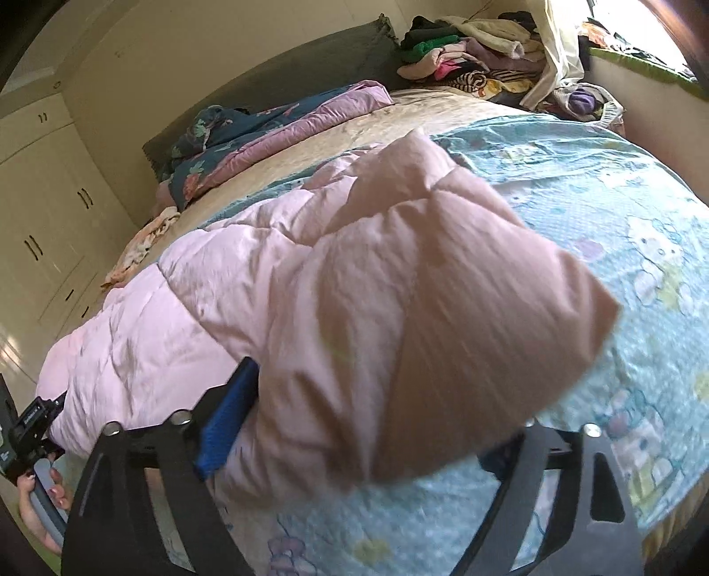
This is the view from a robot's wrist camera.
Find the depth of the point at (471, 221). Report lengths in millimeters. Roughly is fine. Reply in plain English.
Roughly 73 millimeters.
Tell me how far into the scene the point at (310, 519) sits, measured from the camera. Report lengths in millimeters. Roughly is fine. Reply in plain English.
115 millimeters, roughly.
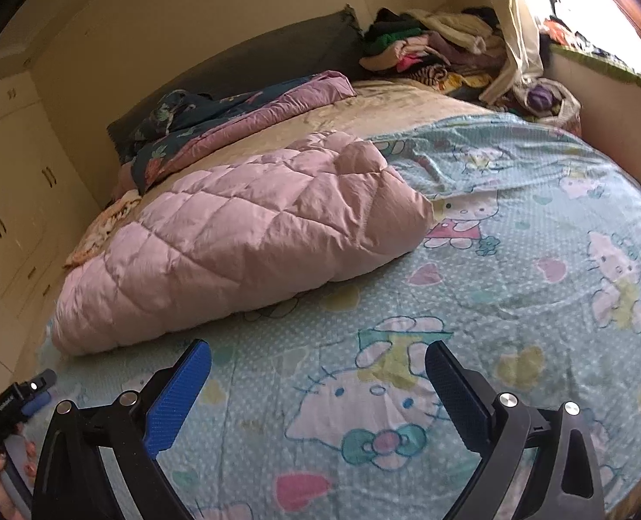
Find the depth of the point at (205, 259). Report lengths in millimeters. Roughly is fine. Reply in plain English.
Roughly 203 millimeters.
Tell me how far into the scene the point at (226, 74) sits, measured from the camera. Report lengths in millimeters. Roughly is fine. Reply in plain English.
1479 millimeters, roughly.
